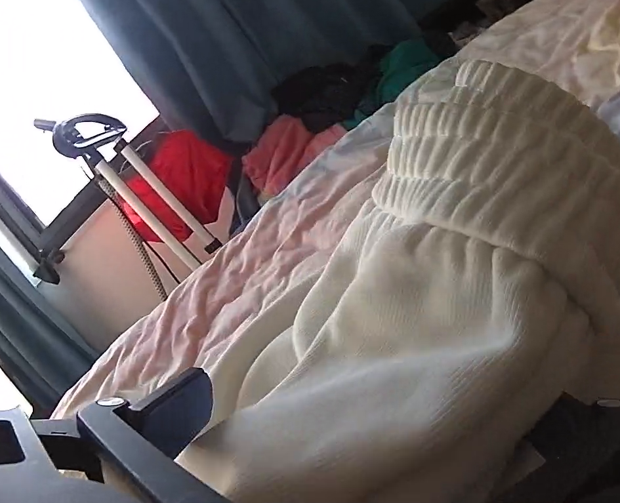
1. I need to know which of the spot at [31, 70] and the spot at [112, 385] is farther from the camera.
That would be the spot at [31, 70].
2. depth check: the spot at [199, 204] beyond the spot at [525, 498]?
yes
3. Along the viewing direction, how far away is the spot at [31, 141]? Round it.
Roughly 1.7 m from the viewpoint.
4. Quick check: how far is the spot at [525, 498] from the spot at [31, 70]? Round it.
Roughly 2.0 m in a straight line.
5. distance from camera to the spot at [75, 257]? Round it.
It's roughly 1.7 m from the lens.
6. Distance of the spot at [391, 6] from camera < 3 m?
yes
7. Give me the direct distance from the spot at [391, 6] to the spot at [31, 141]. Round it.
It's about 1.4 m.
